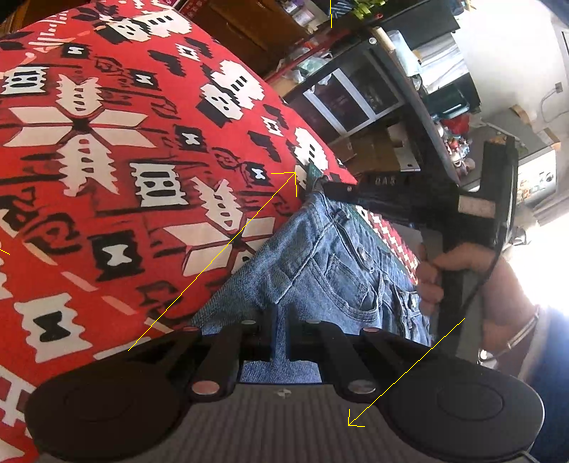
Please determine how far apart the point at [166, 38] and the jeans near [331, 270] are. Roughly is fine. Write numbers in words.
Two hundred ninety-four millimetres
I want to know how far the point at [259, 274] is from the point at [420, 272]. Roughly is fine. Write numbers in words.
One hundred thirty-eight millimetres
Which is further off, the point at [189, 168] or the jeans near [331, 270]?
The jeans near [331, 270]
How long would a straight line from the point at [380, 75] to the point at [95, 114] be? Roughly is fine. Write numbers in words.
One thousand five hundred twenty-nine millimetres
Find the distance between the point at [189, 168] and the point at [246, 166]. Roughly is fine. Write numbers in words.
Sixty-one millimetres
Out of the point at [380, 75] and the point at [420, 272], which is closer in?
The point at [420, 272]
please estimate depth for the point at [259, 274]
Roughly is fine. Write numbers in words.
One hundred seventy-five millimetres
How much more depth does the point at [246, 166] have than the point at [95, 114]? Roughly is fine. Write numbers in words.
Ninety-nine millimetres
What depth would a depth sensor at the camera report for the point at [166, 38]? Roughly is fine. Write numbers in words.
One hundred ninety millimetres
